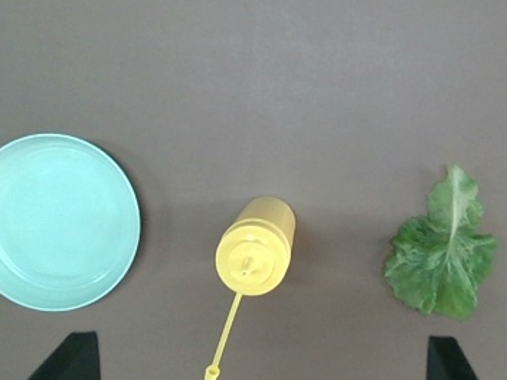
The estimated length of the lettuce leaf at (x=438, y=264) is 6 inches.
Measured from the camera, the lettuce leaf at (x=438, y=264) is 24 inches away.
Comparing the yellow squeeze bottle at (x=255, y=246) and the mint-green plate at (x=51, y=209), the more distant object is the mint-green plate.
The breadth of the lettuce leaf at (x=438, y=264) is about 4 inches.
